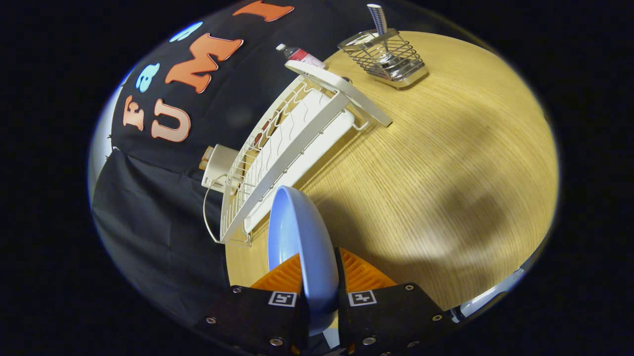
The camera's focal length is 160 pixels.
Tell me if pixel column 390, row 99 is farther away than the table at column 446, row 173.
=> Yep
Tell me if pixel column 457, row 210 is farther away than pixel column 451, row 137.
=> Nope
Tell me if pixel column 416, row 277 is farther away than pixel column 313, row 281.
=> Yep
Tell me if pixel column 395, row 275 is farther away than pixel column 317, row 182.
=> Nope
